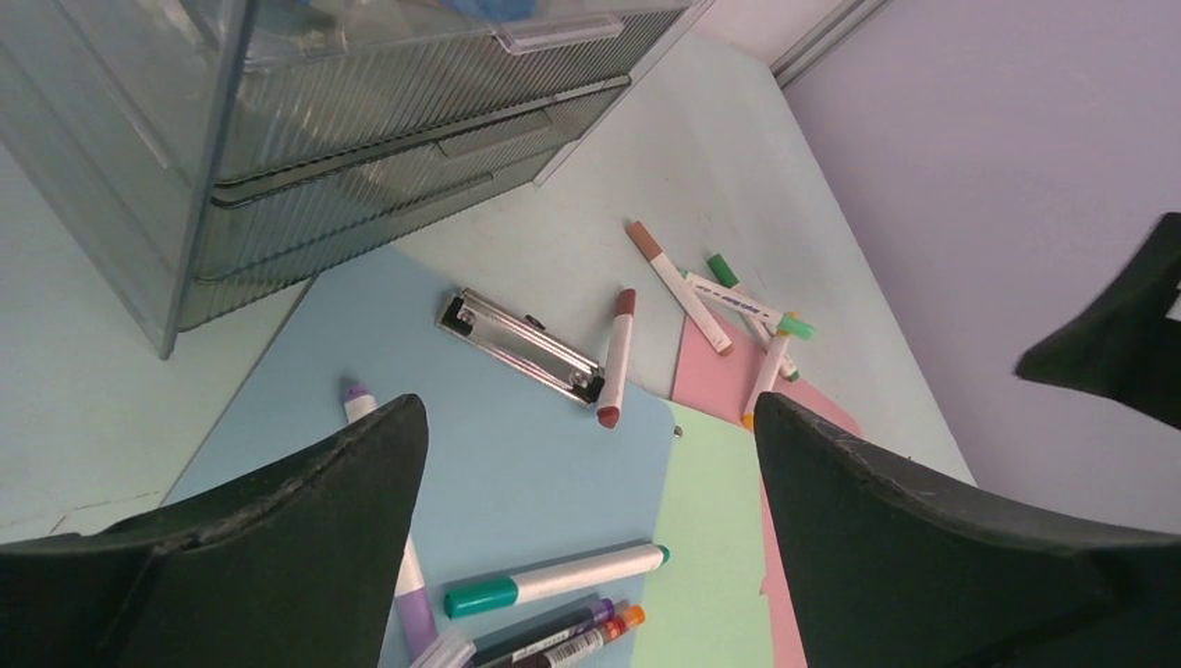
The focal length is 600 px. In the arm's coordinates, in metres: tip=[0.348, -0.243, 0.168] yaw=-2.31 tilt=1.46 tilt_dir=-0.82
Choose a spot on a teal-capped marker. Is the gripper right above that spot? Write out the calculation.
Teal-capped marker: pixel (510, 590)
Spot straight below the gripper: (377, 531)
Gap right in the picture ≈ 0.059 m
Gap up in the picture ≈ -0.020 m
Picture right, in the arm's axes = (cos(yaw), sin(yaw)) = (cos(-2.31), sin(-2.31)) = (-0.674, -0.739)
Picture up, in the arm's axes = (-sin(yaw), cos(yaw)) = (0.739, -0.674)
Move = gap right * picture right + gap up * picture up = 0.059 * (-0.674, -0.739) + (-0.020) * (0.739, -0.674) = (-0.055, -0.030) m
Target = tip + move = (0.348, -0.243) + (-0.055, -0.030) = (0.293, -0.273) m
Distance to move = sqrt((-0.055)^2 + (-0.030)^2) = 0.063 m
Lined up (within 0.02 m)? 0.063 >= 0.02, so no
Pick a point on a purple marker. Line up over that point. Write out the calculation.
Purple marker: pixel (411, 599)
Spot straight below the gripper: (377, 531)
Gap right in the picture ≈ 0.016 m
Gap up in the picture ≈ -0.026 m
Picture right, in the arm's axes = (cos(yaw), sin(yaw)) = (cos(-2.31), sin(-2.31)) = (-0.674, -0.739)
Picture up, in the arm's axes = (-sin(yaw), cos(yaw)) = (0.739, -0.674)
Move = gap right * picture right + gap up * picture up = 0.016 * (-0.674, -0.739) + (-0.026) * (0.739, -0.674) = (-0.030, 0.006) m
Target = tip + move = (0.348, -0.243) + (-0.030, 0.006) = (0.318, -0.237) m
Distance to move = sqrt((-0.030)^2 + 0.006^2) = 0.031 m
Lined up before moving (within 0.02 m)? 0.031 >= 0.02, so no
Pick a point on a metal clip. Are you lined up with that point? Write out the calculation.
Metal clip: pixel (474, 319)
Spot straight below the gripper: (377, 531)
Gap right in the picture ≈ 0.027 m
Gap up in the picture ≈ 0.113 m
Picture right, in the arm's axes = (cos(yaw), sin(yaw)) = (cos(-2.31), sin(-2.31)) = (-0.674, -0.739)
Picture up, in the arm's axes = (-sin(yaw), cos(yaw)) = (0.739, -0.674)
Move = gap right * picture right + gap up * picture up = 0.027 * (-0.674, -0.739) + 0.113 * (0.739, -0.674) = (0.065, -0.096) m
Target = tip + move = (0.348, -0.243) + (0.065, -0.096) = (0.413, -0.339) m
Distance to move = sqrt(0.065^2 + (-0.096)^2) = 0.116 m
Lined up (within 0.02 m)? 0.116 >= 0.02, so no
